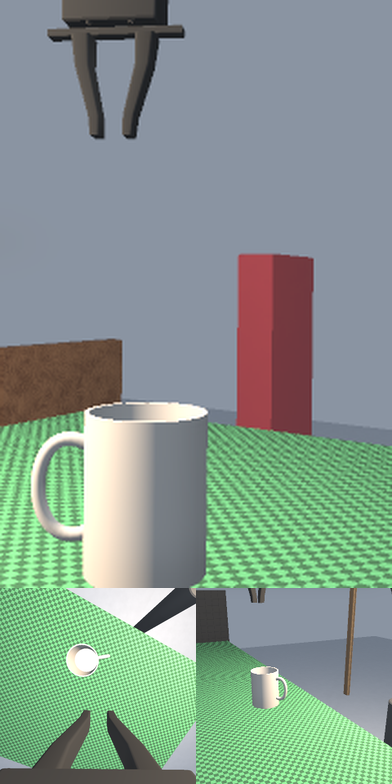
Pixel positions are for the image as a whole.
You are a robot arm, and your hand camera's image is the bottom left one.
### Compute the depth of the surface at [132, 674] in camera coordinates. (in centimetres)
I'd estimate 44.4 cm.

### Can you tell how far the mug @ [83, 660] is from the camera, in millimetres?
I'd say 429 mm.

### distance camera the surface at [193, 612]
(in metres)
About 1.070 m.

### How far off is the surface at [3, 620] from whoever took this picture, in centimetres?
Approximately 40.7 cm.

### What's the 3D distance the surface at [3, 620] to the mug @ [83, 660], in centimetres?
The distance is about 28.6 cm.

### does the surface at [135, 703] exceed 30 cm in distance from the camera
Yes.

